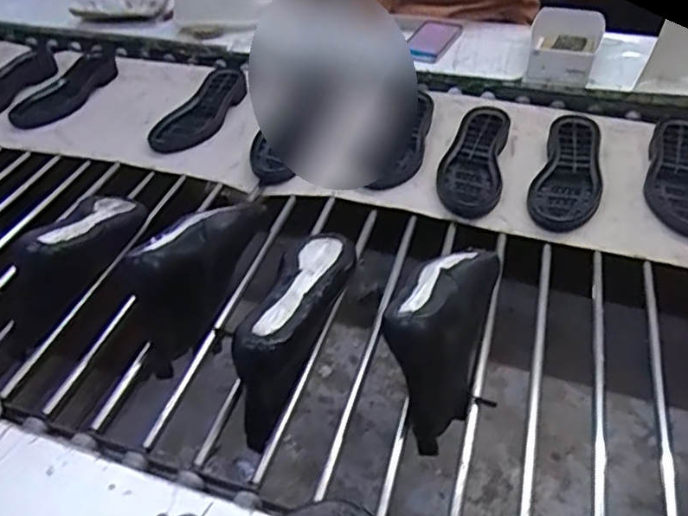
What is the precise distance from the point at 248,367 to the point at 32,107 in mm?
765

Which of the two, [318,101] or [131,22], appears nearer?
[318,101]

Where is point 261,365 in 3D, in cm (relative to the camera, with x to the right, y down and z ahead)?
(-8.0, 10.5, 60.0)

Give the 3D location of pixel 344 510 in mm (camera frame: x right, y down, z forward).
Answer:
(0, 149, 365)

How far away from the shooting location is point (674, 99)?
3.450 ft

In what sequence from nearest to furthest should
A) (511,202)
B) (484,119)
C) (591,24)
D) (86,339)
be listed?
(86,339), (511,202), (484,119), (591,24)

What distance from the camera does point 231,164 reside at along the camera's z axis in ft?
3.133

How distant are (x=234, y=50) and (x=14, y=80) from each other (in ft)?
1.488

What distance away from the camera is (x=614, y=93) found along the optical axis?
1.049 metres

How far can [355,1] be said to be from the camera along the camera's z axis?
1166 millimetres

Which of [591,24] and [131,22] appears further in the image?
[131,22]

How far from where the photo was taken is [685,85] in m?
1.048

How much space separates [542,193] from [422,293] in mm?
330

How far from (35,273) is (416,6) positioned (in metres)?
0.985

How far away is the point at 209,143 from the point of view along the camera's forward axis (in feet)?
3.289

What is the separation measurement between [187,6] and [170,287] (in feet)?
2.684

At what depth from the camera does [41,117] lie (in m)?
1.058

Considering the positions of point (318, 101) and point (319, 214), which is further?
point (318, 101)

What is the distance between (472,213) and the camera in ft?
2.751

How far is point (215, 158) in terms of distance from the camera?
0.964 metres

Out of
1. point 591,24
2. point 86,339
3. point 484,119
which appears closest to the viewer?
point 86,339

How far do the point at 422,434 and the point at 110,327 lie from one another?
0.378 m

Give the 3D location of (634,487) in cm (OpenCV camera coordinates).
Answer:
(33.2, 26.2, 71.8)
